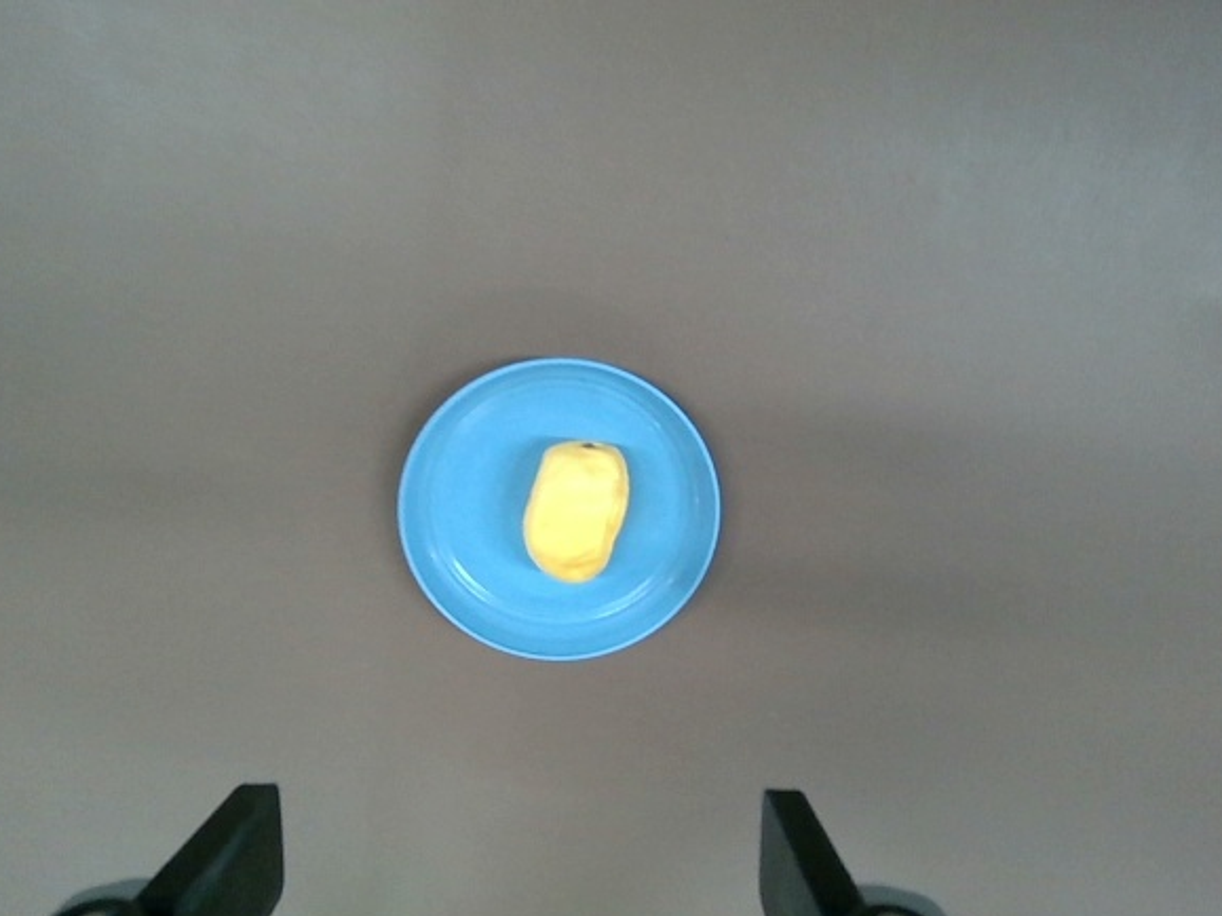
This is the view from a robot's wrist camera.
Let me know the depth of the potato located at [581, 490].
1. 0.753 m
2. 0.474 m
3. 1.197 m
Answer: 2. 0.474 m
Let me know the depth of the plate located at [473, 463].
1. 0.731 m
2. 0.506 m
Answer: 2. 0.506 m
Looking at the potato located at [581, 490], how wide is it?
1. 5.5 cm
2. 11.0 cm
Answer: 1. 5.5 cm
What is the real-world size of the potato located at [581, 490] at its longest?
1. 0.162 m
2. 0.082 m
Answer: 2. 0.082 m
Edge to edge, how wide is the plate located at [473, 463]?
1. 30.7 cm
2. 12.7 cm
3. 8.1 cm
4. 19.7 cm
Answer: 4. 19.7 cm
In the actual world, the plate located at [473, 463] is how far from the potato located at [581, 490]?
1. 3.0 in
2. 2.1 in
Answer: 1. 3.0 in
